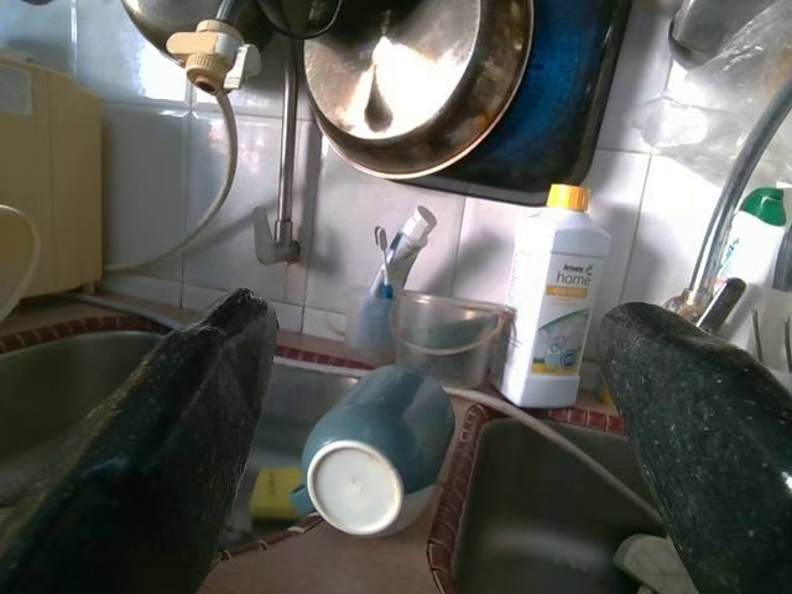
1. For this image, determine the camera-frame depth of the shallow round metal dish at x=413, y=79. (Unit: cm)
Looks like 49.9 centimeters.
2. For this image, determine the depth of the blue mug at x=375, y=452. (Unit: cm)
Looks like 26.4 centimeters.
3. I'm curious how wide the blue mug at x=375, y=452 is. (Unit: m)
I'd estimate 0.076 meters.
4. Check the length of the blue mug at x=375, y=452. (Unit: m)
Best guess, 0.113 meters.
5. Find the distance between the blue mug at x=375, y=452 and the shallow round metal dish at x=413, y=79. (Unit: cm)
Looks like 37.9 centimeters.
